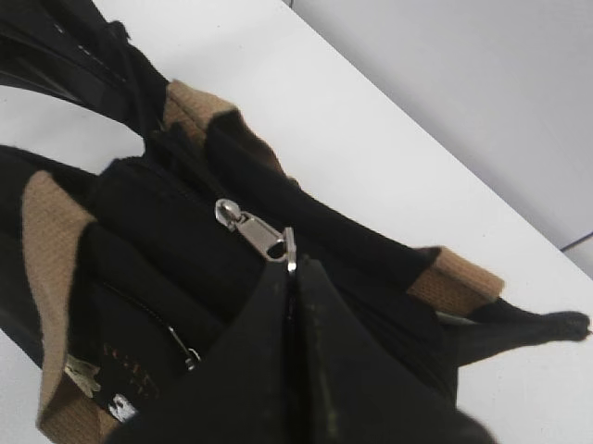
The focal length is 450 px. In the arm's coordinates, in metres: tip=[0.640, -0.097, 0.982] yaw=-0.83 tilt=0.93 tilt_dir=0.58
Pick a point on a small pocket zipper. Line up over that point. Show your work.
Small pocket zipper: at (181, 347)
Going straight down, the gripper lands at: (224, 387)
Offset right in the image ≈ -0.029 m
Offset up in the image ≈ -0.002 m
Image right, in the arm's axes = (cos(yaw), sin(yaw)) = (cos(-0.83), sin(-0.83)) = (0.675, -0.738)
Image up, in the arm's axes = (-sin(yaw), cos(yaw)) = (0.738, 0.675)
Move = offset right · image right + offset up · image up = -0.029 · (0.675, -0.738) + (-0.002) · (0.738, 0.675) = (-0.021, 0.020) m
Target = tip + move = (0.640, -0.097) + (-0.021, 0.020) = (0.619, -0.077) m
Distance to move = √((-0.021)² + 0.020²) = 0.029 m
Lined up to begin with (within 0.02 m)? 0.029 ≥ 0.02, so no
